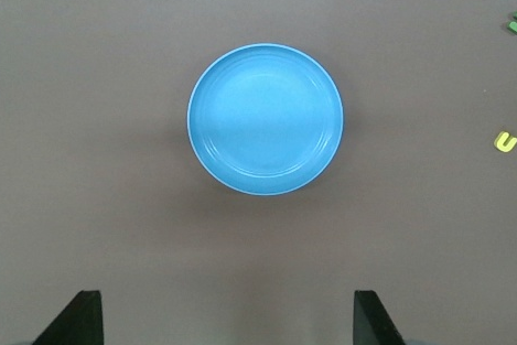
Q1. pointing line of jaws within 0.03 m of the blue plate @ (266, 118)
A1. No

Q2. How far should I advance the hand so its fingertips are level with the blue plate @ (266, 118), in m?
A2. 0.400

